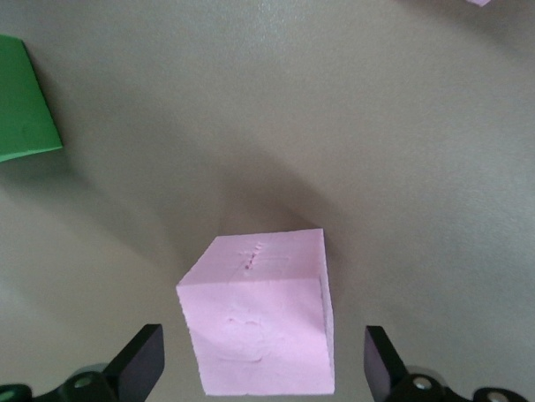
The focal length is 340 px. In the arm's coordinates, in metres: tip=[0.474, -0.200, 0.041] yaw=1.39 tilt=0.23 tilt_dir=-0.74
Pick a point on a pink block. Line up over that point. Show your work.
Pink block: pixel (256, 304)
Going straight down, the gripper lands at: (263, 345)
Error right in the image ≈ -0.001 m
Error up in the image ≈ 0.028 m
Image right, in the arm's axes = (cos(yaw), sin(yaw)) = (cos(1.39), sin(1.39)) = (0.180, 0.984)
Image up, in the arm's axes = (-sin(yaw), cos(yaw)) = (-0.984, 0.180)
Move = error right × image right + error up × image up = -0.001 × (0.180, 0.984) + 0.028 × (-0.984, 0.180) = (-0.028, 0.004) m
Target = tip + move = (0.474, -0.200) + (-0.028, 0.004) = (0.446, -0.196) m
Length of the move = √((-0.028)² + 0.004²) = 0.028 m
Lined up already (within 0.02 m)? 0.028 ≥ 0.02, so no
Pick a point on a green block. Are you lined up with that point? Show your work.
Green block: pixel (28, 132)
Going straight down, the gripper lands at: (263, 345)
Error right in the image ≈ -0.129 m
Error up in the image ≈ 0.099 m
Image right, in the arm's axes = (cos(yaw), sin(yaw)) = (cos(1.39), sin(1.39)) = (0.180, 0.984)
Image up, in the arm's axes = (-sin(yaw), cos(yaw)) = (-0.984, 0.180)
Move = error right × image right + error up × image up = -0.129 × (0.180, 0.984) + 0.099 × (-0.984, 0.180) = (-0.121, -0.109) m
Target = tip + move = (0.474, -0.200) + (-0.121, -0.109) = (0.353, -0.309) m
Length of the move = √((-0.121)² + (-0.109)²) = 0.163 m
Lined up (within 0.02 m)? 0.163 ≥ 0.02, so no
